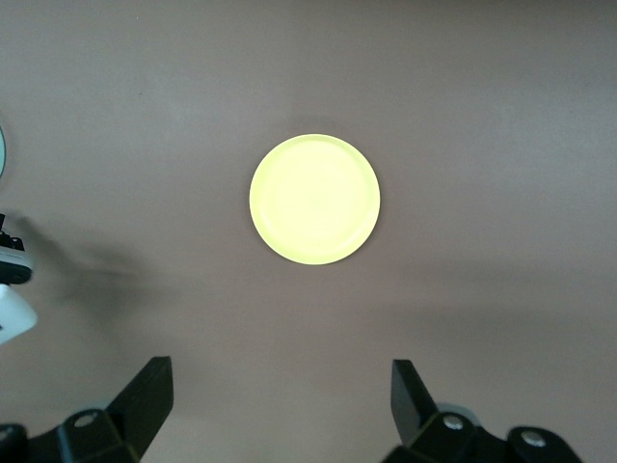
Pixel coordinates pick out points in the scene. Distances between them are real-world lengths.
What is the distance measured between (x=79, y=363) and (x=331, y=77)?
60.5 cm

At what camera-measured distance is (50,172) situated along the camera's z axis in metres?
0.563

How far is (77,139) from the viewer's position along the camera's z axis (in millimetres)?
553

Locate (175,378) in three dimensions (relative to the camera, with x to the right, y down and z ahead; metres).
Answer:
(-0.222, 0.239, 0.609)

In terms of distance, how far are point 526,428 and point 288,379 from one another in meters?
0.537

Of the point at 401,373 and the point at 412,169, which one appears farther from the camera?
the point at 412,169

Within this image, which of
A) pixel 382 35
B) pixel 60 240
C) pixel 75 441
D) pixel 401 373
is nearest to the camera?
pixel 75 441

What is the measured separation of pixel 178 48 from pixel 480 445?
0.580 metres

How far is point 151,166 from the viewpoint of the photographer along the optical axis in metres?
0.554

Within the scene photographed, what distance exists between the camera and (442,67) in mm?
510

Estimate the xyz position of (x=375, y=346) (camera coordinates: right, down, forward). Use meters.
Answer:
(0.101, 0.177, 0.581)

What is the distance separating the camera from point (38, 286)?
0.595m

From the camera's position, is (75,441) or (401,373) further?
(401,373)

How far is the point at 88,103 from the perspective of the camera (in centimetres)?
54.4

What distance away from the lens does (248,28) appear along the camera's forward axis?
0.516m

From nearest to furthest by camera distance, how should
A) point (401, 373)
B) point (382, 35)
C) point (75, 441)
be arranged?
point (75, 441) < point (401, 373) < point (382, 35)

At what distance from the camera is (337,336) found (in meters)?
0.582

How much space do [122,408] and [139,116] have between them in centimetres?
52.2

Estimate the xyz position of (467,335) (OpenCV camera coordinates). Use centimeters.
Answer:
(23.9, 15.7, 57.0)

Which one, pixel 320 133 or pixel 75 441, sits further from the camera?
pixel 320 133

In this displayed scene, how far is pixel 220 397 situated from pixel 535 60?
688mm

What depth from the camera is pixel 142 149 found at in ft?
1.805

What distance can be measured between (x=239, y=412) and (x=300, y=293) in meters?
0.230
